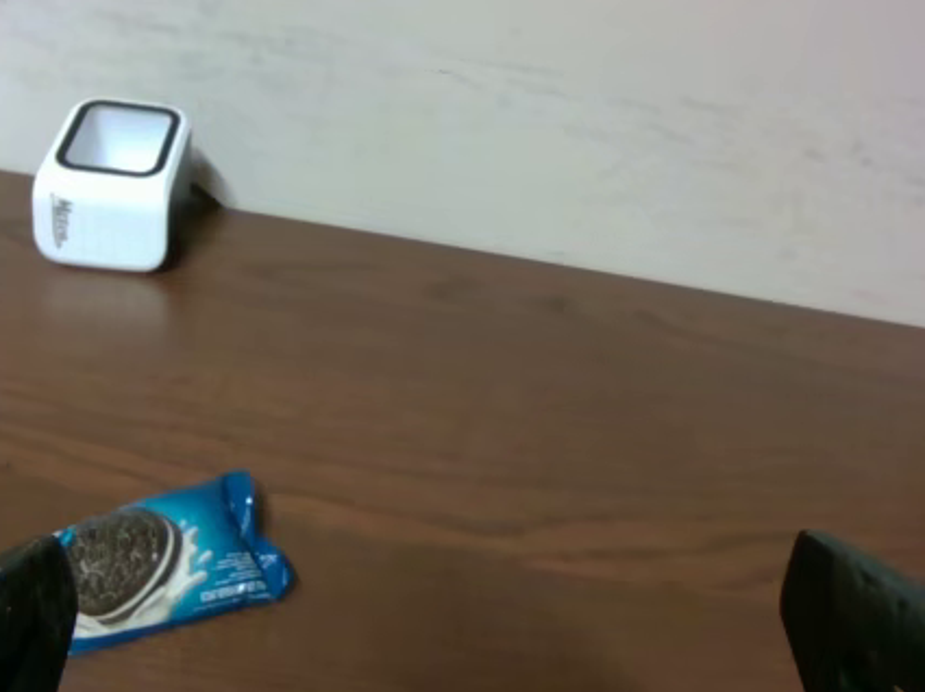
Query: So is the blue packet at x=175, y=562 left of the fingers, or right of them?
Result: Left for the blue packet at x=175, y=562.
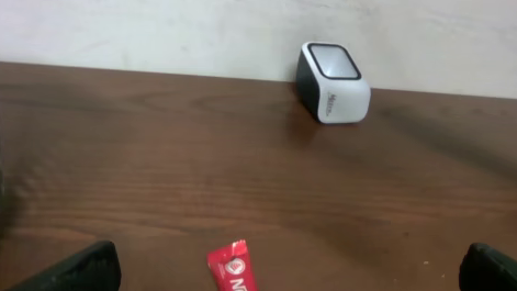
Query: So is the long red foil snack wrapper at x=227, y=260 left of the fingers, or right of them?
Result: Left for the long red foil snack wrapper at x=227, y=260.
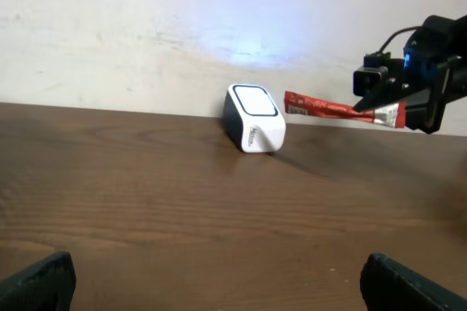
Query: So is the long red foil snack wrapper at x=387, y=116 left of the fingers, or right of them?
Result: Right for the long red foil snack wrapper at x=387, y=116.
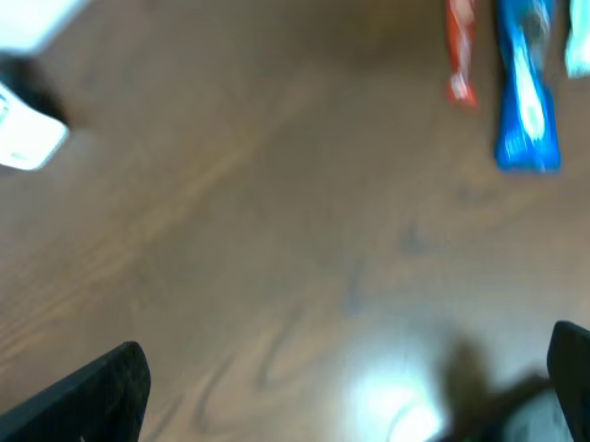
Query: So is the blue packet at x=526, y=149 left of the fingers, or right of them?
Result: Right for the blue packet at x=526, y=149.
